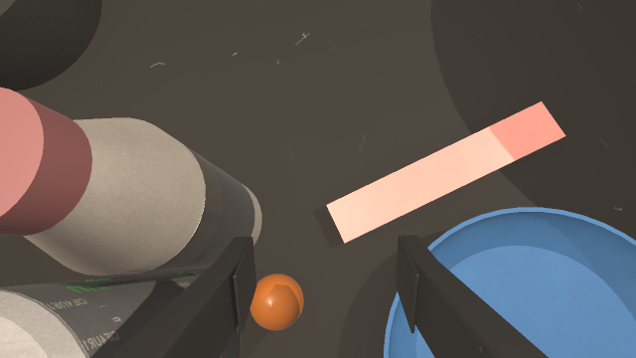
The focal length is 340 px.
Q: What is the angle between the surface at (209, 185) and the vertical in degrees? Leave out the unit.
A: 0
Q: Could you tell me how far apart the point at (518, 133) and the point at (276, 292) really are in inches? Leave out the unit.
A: 5.9
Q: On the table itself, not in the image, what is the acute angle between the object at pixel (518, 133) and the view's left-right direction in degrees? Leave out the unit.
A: 25
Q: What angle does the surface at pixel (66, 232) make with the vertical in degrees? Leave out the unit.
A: 25
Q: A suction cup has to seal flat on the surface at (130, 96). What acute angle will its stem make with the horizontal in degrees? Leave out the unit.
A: 90
